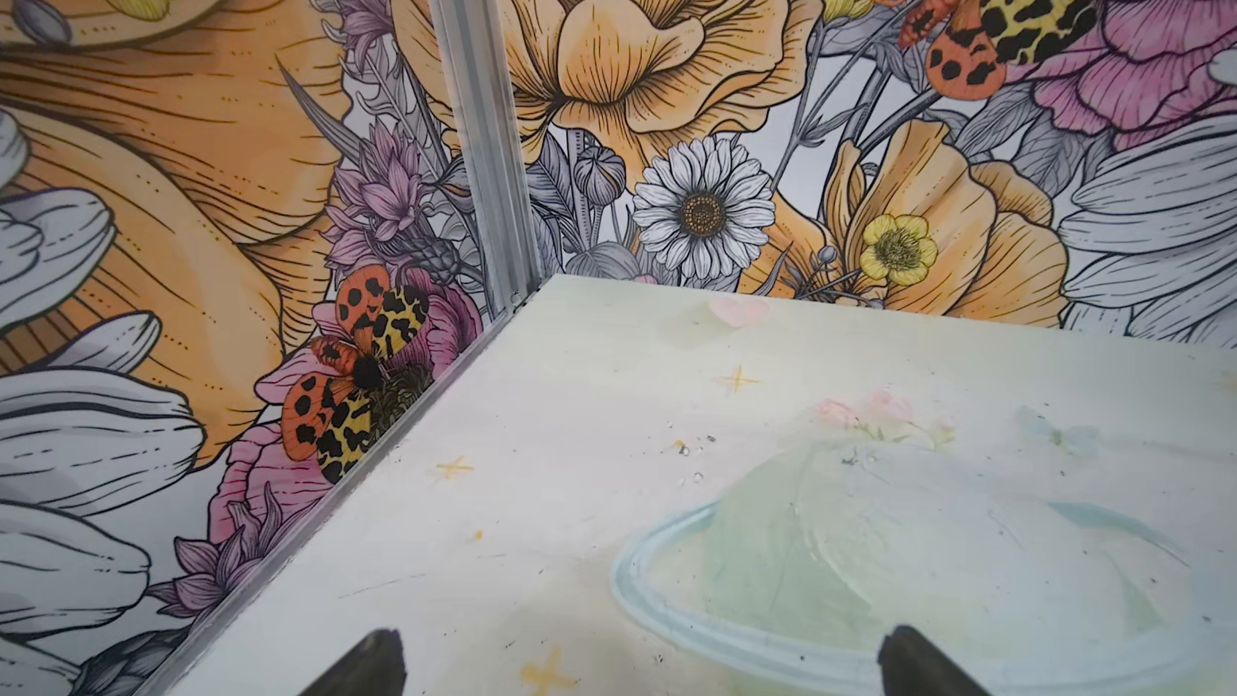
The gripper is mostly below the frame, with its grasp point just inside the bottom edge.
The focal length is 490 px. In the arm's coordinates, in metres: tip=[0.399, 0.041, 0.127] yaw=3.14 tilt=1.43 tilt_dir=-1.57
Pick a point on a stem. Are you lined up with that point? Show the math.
Stem: at (926, 98)
Where the gripper would land if it went straight down: below the picture
Error right in the picture ≈ 0.211 m
Error up in the picture ≈ 0.348 m
Picture right, in the arm's axes = (cos(yaw), sin(yaw)) = (cos(3.14), sin(3.14)) = (-1.000, 0.002)
Picture up, in the arm's axes = (-sin(yaw), cos(yaw)) = (-0.002, -1.000)
Move = error right × picture right + error up × picture up = 0.211 × (-1.000, 0.002) + 0.348 × (-0.002, -1.000) = (-0.212, -0.348) m
Goal = tip + move = (0.399, 0.041) + (-0.212, -0.348) = (0.187, -0.307) m
Length of the move = √((-0.212)² + (-0.348)²) = 0.407 m
Lined up (within 0.02 m)? 0.407 ≥ 0.02, so no
